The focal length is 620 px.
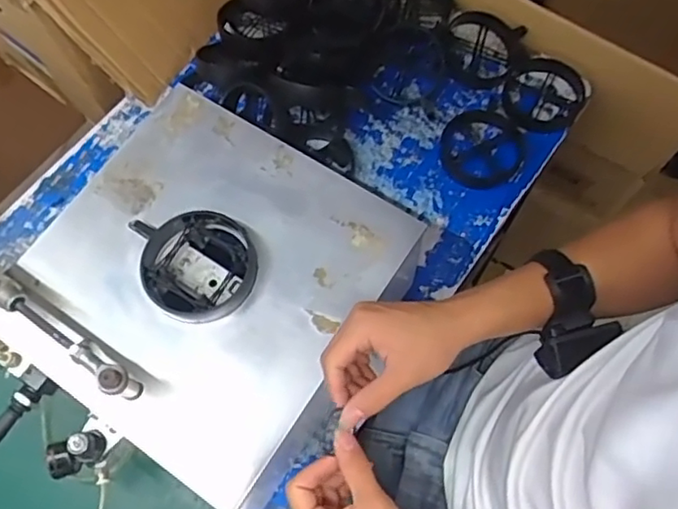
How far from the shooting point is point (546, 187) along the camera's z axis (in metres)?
1.090

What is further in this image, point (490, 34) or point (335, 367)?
point (490, 34)

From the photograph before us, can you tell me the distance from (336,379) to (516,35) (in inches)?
23.22

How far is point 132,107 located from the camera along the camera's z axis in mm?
814

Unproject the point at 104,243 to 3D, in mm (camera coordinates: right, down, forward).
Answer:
(-221, -10, 582)

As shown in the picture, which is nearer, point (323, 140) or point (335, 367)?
point (335, 367)

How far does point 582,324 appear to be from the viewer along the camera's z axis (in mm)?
507

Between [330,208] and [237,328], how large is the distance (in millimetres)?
141

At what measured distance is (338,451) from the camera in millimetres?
465

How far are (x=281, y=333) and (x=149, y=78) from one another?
45.1 centimetres

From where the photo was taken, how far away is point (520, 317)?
1.613 ft

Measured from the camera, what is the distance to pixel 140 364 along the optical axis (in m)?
0.534

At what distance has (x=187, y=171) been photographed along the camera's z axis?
23.79 inches

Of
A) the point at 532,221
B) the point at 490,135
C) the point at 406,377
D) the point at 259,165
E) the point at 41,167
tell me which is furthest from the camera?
the point at 41,167

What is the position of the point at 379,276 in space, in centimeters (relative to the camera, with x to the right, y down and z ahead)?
(3.7, 2.0, 56.2)

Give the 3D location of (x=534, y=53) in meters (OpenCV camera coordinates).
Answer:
(0.264, -0.272, 0.835)

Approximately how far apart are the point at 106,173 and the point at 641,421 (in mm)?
503

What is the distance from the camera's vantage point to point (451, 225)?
751 mm

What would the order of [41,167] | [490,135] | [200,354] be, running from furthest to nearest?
[41,167], [490,135], [200,354]

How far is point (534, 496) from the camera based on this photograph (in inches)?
18.19

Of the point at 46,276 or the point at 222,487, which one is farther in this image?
the point at 46,276

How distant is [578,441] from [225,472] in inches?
10.91

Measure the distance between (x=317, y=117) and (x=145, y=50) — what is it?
0.240m
